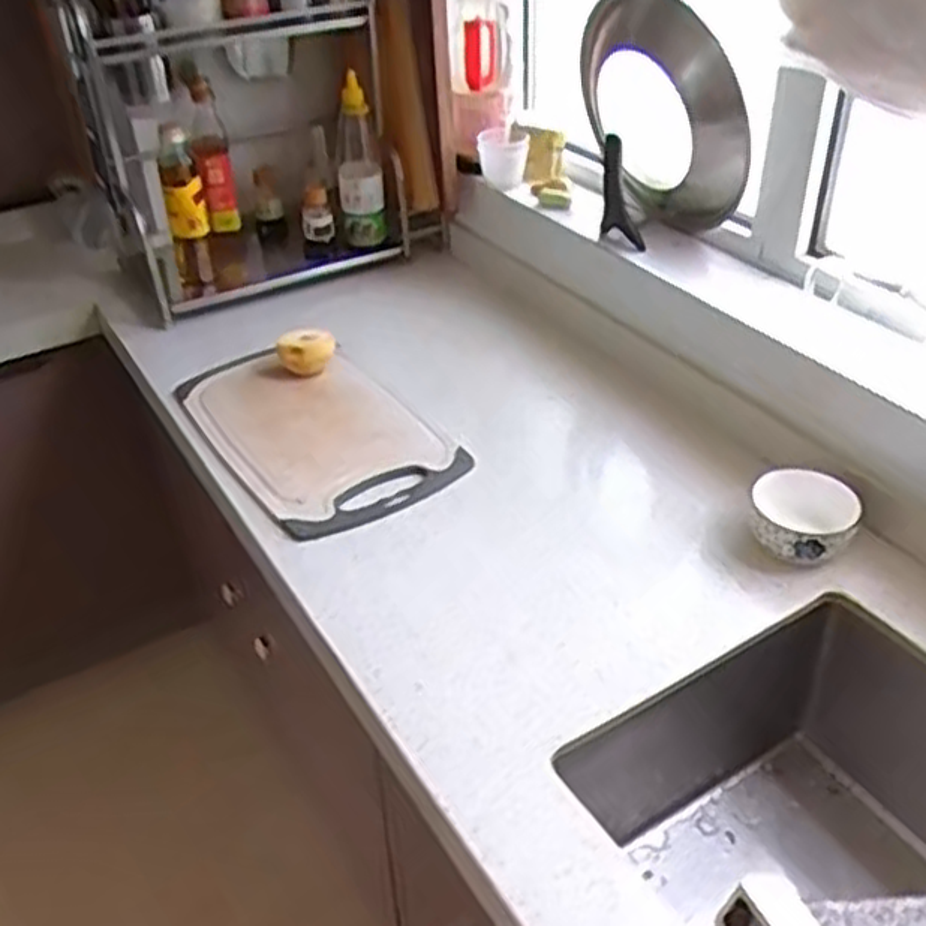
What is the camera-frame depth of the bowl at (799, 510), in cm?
92.9
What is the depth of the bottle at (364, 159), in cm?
142.1
